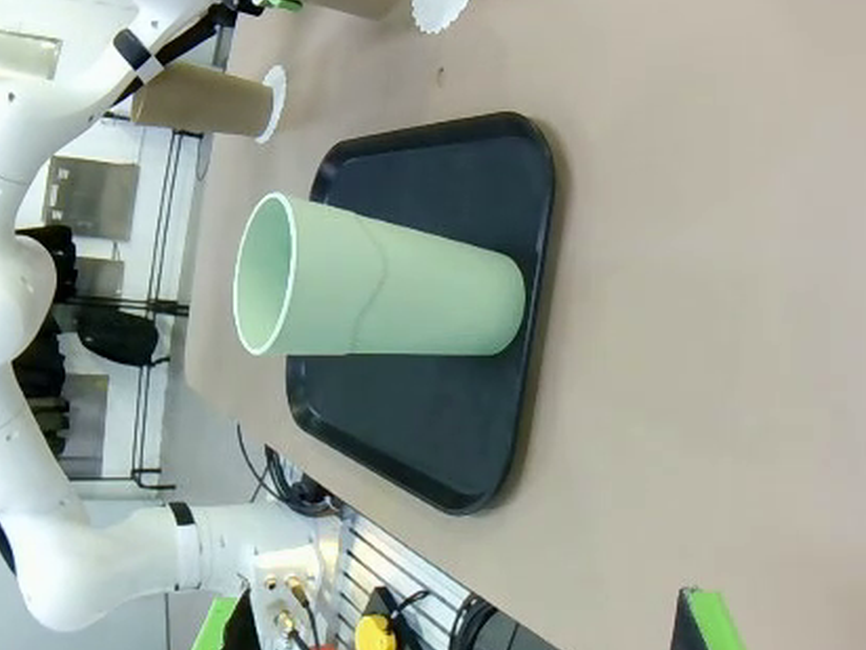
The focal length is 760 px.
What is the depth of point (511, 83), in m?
0.484
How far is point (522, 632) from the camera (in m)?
0.660
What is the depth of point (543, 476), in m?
0.448
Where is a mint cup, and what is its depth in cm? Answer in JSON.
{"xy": [333, 280], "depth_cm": 37.7}
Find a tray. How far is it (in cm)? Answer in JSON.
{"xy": [431, 421], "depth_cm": 54.5}
